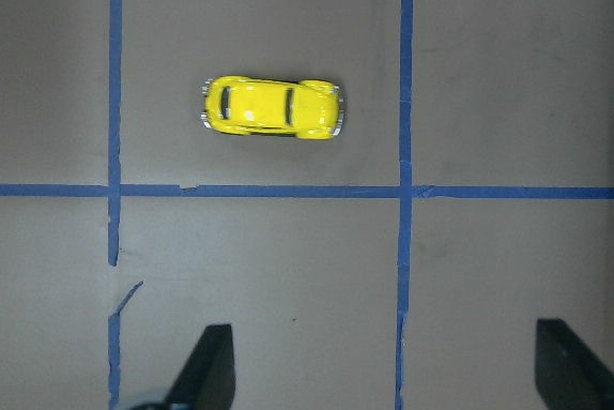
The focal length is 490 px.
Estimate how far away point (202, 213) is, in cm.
42.2
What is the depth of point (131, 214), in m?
0.420
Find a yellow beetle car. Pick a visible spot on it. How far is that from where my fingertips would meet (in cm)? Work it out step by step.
Where the fingertips would meet: pixel (381, 336), depth ~ 16.0 cm
Yellow beetle car: pixel (243, 105), depth ~ 39.5 cm
Ahead = object depth - fingertip depth = 39.5 - 16.0 = 23.5 cm
Right of the fingertips ~ -9.5 cm
Down from the fingertips ~ -9.6 cm
Distance = sqrt(ahead**2 + right**2 + down**2) = sqrt(23.5**2 + (-9.5)**2 + (-9.6)**2) = 27.1 cm
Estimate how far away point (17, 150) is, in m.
0.416
